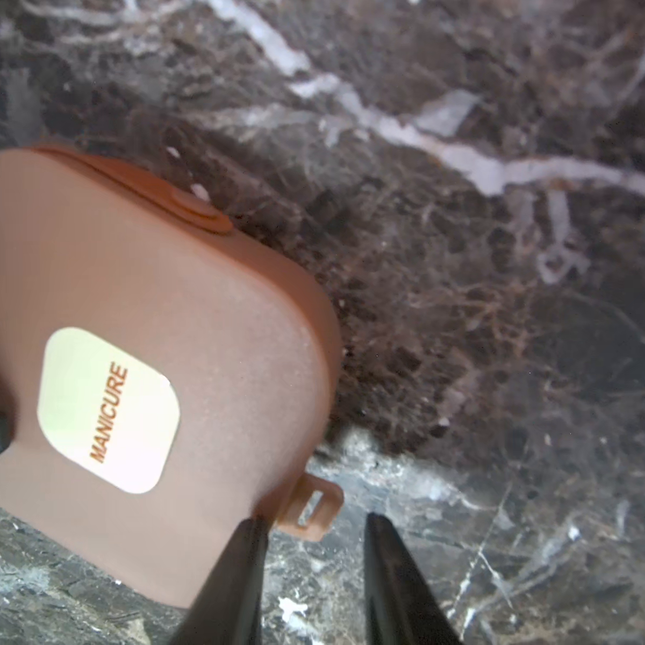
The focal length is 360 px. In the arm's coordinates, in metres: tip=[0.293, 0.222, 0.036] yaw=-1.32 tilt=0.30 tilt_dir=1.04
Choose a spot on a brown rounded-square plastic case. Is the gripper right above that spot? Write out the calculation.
Brown rounded-square plastic case: at (80, 245)
Going straight down, the gripper lands at: (316, 524)
Error right in the picture ~ -0.054 m
Error up in the picture ~ 0.070 m
Picture right, in the arm's axes = (cos(yaw), sin(yaw)) = (cos(-1.32), sin(-1.32)) = (0.248, -0.969)
Picture up, in the arm's axes = (-sin(yaw), cos(yaw)) = (0.969, 0.248)
Move = error right * picture right + error up * picture up = -0.054 * (0.248, -0.969) + 0.070 * (0.969, 0.248) = (0.054, 0.070) m
Goal = tip + move = (0.293, 0.222) + (0.054, 0.070) = (0.347, 0.292) m
Distance to move = sqrt(0.054**2 + 0.070**2) = 0.088 m
Lined up (within 0.02 m)? 0.088 >= 0.02, so no
